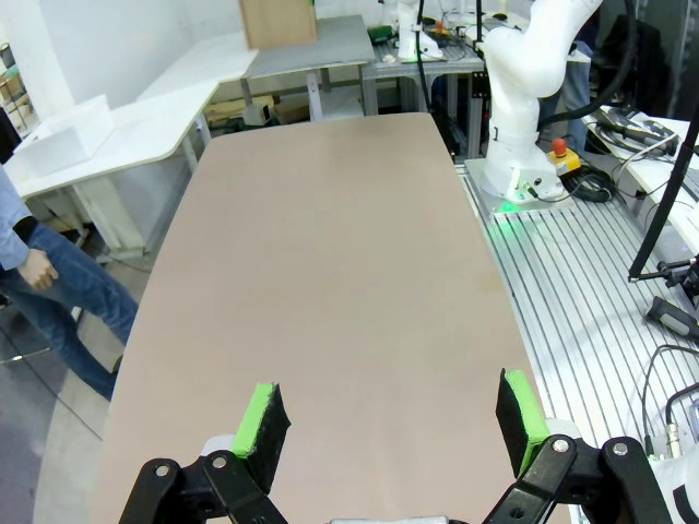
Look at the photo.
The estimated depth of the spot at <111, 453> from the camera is 44 centimetres.
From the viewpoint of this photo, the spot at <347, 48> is 187 centimetres away.
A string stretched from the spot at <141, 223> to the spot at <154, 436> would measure 192 centimetres.
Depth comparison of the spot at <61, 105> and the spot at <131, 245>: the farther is the spot at <131, 245>.
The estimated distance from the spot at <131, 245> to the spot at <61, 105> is 93 centimetres.
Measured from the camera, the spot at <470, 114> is 201 centimetres away.
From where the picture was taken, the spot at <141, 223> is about 205 centimetres away.
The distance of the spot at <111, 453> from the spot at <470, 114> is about 217 centimetres.
